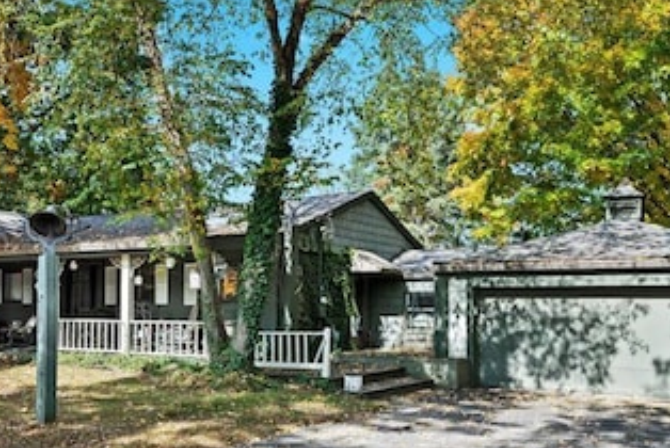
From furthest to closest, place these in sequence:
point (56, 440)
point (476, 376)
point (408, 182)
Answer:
1. point (408, 182)
2. point (476, 376)
3. point (56, 440)

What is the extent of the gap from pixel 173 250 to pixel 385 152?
19211 mm

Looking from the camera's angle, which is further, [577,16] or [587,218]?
[587,218]

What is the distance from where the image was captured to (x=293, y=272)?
17.1 meters

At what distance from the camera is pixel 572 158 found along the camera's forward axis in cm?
1522

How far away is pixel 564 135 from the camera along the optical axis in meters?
15.5

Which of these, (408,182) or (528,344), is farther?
(408,182)

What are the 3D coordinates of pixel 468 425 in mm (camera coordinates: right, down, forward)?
(1808, 2767, 9999)

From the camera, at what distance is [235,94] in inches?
509

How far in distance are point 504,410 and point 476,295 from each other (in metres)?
3.53

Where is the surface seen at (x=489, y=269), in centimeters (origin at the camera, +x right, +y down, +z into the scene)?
(292, 90, 1424)

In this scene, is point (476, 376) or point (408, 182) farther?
point (408, 182)

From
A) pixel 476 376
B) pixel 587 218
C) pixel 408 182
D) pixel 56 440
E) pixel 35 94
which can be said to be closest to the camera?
pixel 56 440

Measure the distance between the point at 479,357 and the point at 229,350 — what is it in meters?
4.90

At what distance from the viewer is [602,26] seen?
49.2 feet

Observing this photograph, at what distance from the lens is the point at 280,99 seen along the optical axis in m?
13.9

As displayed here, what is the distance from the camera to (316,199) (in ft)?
65.9

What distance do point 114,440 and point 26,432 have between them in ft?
4.06

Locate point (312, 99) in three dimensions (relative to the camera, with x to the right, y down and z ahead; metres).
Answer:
(-0.46, -2.34, 14.10)

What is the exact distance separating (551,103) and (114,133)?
29.2 feet

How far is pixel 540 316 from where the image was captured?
1404 centimetres

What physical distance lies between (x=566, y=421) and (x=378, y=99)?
6869 mm

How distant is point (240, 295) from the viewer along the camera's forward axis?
13.9m
